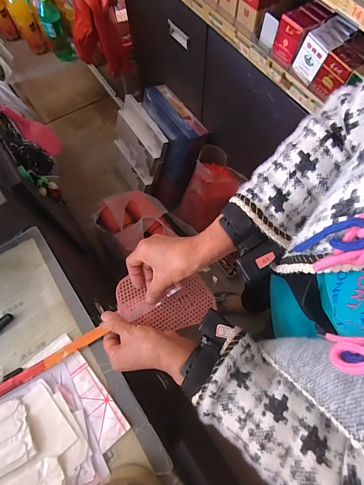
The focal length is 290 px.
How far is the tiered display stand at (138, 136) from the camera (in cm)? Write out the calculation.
Edge pixels: (126, 94), (154, 181)
Physical size: about 38.0 cm
Apparent size = sqrt((154 - 126)^2 + (181 - 94)^2) = 91 px
Distance from the camera = focal length * physical size / apparent size = 290 * 38.0 / 91 = 121.1 cm
